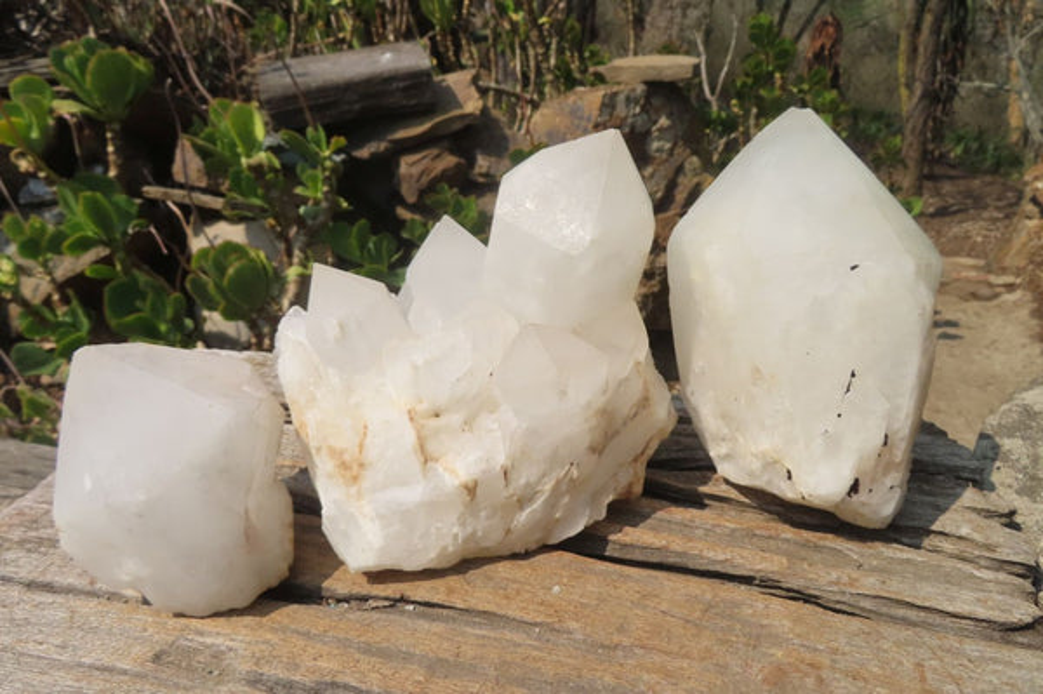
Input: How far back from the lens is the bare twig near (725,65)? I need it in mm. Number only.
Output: 1305
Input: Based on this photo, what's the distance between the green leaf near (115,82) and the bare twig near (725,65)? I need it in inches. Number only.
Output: 28
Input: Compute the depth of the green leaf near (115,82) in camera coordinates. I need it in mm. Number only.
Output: 789
